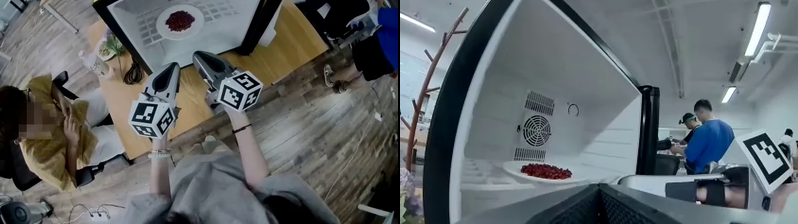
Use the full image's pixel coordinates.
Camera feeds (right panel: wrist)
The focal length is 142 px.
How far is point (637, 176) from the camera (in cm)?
12.9
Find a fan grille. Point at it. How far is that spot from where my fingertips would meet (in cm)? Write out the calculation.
Where the fingertips would meet: at (603, 182), depth ≈ 11.0 cm
Fan grille: at (537, 129), depth ≈ 34.9 cm
Ahead = object depth − fingertip depth = 34.9 − 11.0 = 23.9 cm
Right of the fingertips ≈ -15.2 cm
Down from the fingertips ≈ -2.3 cm
Total distance = √(ahead² + right² + down²) = √(23.9² + (-15.2)² + (-2.3)²) = 28.4 cm
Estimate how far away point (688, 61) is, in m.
3.137
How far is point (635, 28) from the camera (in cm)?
255.2
